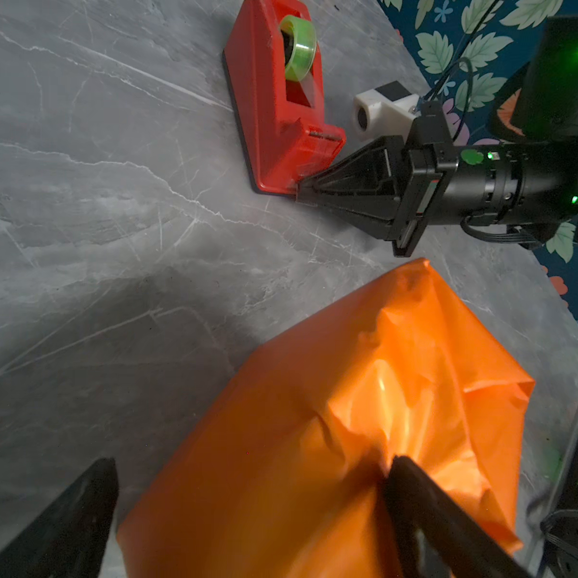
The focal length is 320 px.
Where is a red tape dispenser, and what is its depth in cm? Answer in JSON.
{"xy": [271, 57], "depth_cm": 25.6}
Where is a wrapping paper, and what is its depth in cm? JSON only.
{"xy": [390, 376], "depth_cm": 10.0}
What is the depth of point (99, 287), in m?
0.192
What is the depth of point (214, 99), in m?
0.283
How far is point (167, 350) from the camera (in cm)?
19.7
